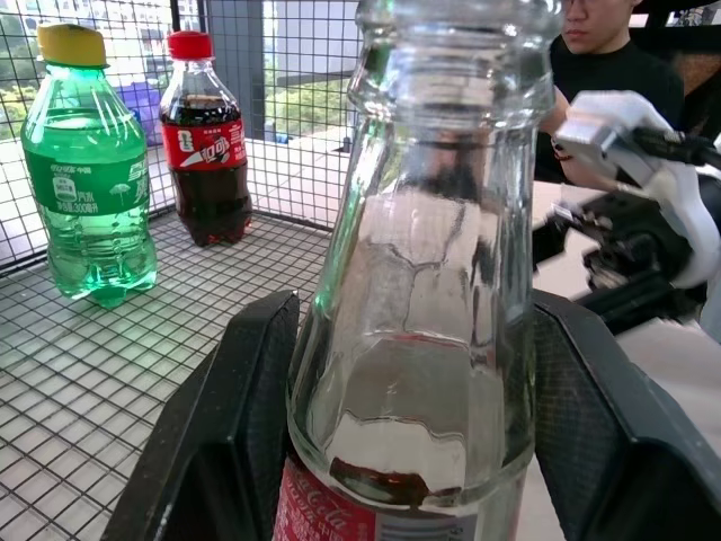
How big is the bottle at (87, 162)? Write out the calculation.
True size ≈ 16.0 cm
Endpoints: (57, 25), (119, 303)
Size in pixels = √((119 − 57)² + (303 − 25)²) = 285 px
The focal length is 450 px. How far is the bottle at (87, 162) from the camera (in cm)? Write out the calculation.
Depth = focal length × true size ÷ size in pixels = 450 × 16.0 ÷ 285 = 25.3 cm
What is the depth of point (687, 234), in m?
0.19
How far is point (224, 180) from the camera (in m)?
0.34
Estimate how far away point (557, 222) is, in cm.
23.9
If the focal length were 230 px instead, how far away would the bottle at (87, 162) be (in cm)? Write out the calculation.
Depth = focal length × true size ÷ size in pixels = 230 × 16.0 ÷ 285 = 12.9 cm
